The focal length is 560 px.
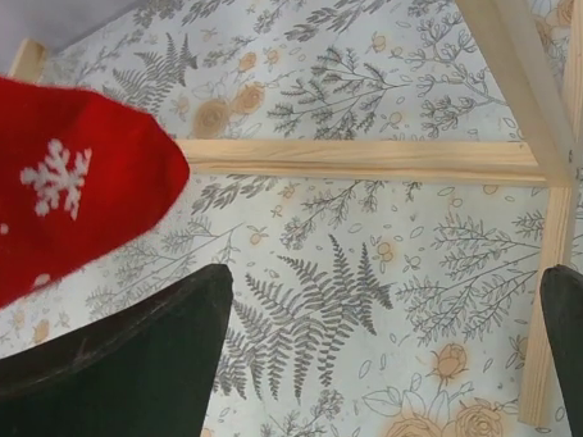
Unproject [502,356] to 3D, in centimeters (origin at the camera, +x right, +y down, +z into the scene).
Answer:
(11.6, 7.6, 29.0)

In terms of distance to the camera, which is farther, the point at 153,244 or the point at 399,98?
the point at 153,244

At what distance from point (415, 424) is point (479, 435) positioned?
3.8cm

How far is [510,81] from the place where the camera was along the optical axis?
0.190 m

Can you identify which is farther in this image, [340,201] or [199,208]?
[199,208]

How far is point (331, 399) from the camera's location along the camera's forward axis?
344 millimetres

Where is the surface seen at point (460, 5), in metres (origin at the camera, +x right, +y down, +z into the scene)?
(0.050, -0.064, 0.158)

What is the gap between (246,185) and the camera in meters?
0.438

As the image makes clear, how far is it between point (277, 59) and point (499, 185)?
227 mm

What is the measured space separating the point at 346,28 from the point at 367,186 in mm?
138

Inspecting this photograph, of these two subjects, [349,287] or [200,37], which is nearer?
[349,287]

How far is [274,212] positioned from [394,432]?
0.580 feet

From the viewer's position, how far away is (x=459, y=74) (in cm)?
35.9

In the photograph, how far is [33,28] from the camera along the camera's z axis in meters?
0.658

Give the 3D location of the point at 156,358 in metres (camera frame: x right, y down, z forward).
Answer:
(-0.025, 0.026, 0.110)

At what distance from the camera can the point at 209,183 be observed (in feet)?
1.513

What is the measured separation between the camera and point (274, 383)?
0.371 meters

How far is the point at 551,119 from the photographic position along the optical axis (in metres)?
0.220

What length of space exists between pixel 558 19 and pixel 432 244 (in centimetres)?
16.5

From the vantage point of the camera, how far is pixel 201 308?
0.134m

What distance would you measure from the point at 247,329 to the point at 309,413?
7.6cm

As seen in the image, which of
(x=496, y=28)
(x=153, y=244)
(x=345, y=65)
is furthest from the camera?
(x=153, y=244)

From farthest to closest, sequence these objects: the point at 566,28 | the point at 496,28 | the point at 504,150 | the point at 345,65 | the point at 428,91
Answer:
the point at 345,65, the point at 428,91, the point at 566,28, the point at 504,150, the point at 496,28
